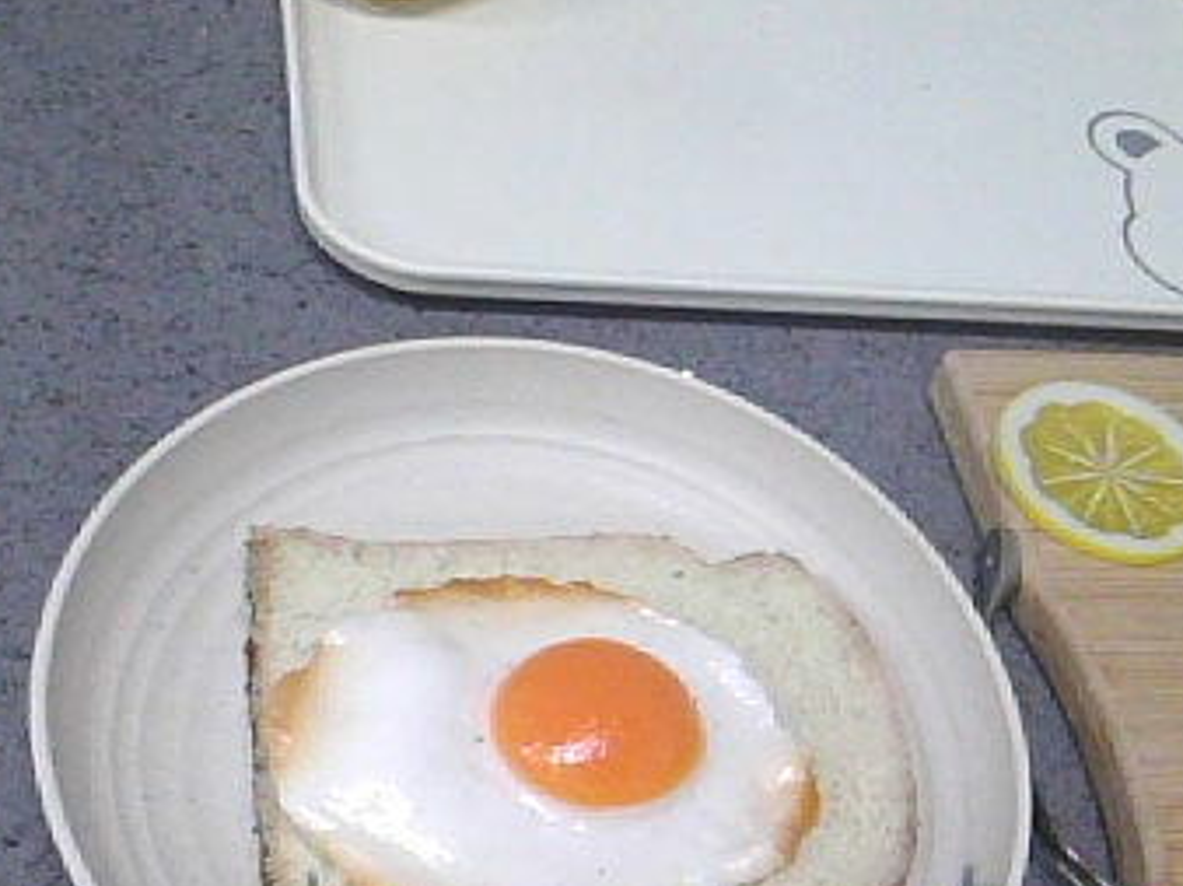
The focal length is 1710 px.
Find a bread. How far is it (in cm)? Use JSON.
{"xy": [768, 607], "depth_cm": 37.4}
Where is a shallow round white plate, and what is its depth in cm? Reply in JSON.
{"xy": [418, 439], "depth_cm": 39.7}
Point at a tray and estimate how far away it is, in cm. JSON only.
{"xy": [908, 82], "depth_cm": 55.2}
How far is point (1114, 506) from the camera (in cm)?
42.1
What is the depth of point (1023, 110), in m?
0.56
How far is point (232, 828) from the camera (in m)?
0.33
